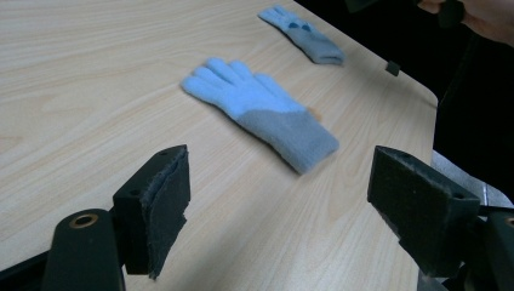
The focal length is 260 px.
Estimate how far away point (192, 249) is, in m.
0.14
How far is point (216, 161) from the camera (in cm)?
17.6
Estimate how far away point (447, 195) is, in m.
0.07
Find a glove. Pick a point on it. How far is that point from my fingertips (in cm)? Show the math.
Where the fingertips would meet: pixel (280, 160), depth ≈ 11.2 cm
Glove: pixel (246, 93), depth ≈ 21.9 cm
Ahead = object depth − fingertip depth = 21.9 − 11.2 = 10.7 cm
Right of the fingertips ≈ -1.8 cm
Down from the fingertips ≈ -4.9 cm
Distance = √(ahead² + right² + down²) = √(10.7² + (-1.8)² + (-4.9)²) = 11.9 cm
